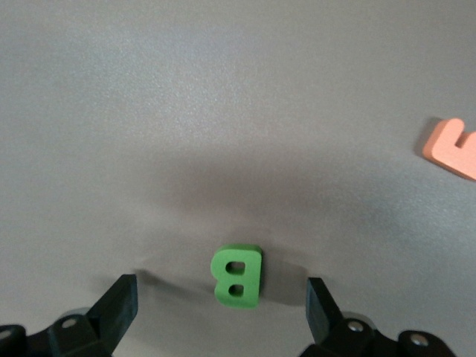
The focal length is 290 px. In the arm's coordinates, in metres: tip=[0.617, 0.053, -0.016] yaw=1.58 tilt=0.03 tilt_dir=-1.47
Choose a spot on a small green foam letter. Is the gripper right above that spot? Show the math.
Small green foam letter: at (235, 264)
Spot straight below the gripper: (222, 290)
Error right in the picture ≈ 0.009 m
Error up in the picture ≈ 0.021 m
Picture right, in the arm's axes = (cos(yaw), sin(yaw)) = (cos(1.58), sin(1.58)) = (-0.009, 1.000)
Picture up, in the arm's axes = (-sin(yaw), cos(yaw)) = (-1.000, -0.009)
Move = error right · picture right + error up · picture up = 0.009 · (-0.009, 1.000) + 0.021 · (-1.000, -0.009) = (-0.021, 0.009) m
Target = tip + move = (0.617, 0.053) + (-0.021, 0.009) = (0.596, 0.062) m
Length of the move = √((-0.021)² + 0.009²) = 0.023 m
Lined up (within 0.02 m)? 0.023 ≥ 0.02, so no
